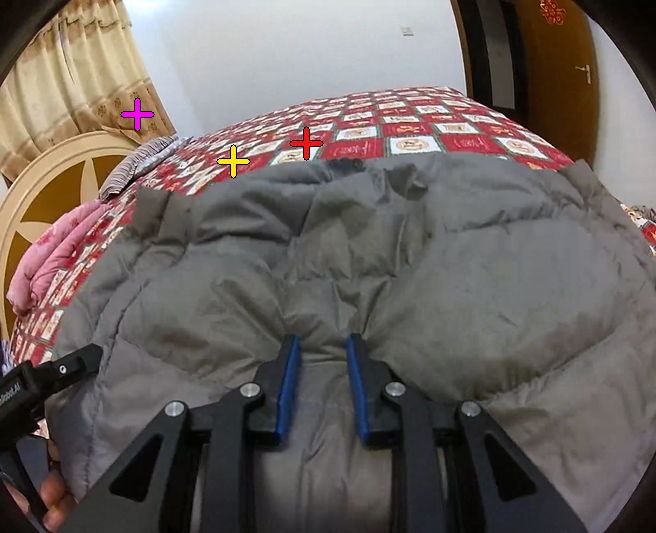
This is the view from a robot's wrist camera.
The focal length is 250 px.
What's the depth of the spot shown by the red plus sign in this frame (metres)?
approximately 0.413 m
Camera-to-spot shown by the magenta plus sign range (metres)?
approximately 1.104 m
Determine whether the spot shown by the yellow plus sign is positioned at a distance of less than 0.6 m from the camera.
yes
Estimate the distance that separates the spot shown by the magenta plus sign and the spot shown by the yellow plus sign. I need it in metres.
approximately 1.576 m
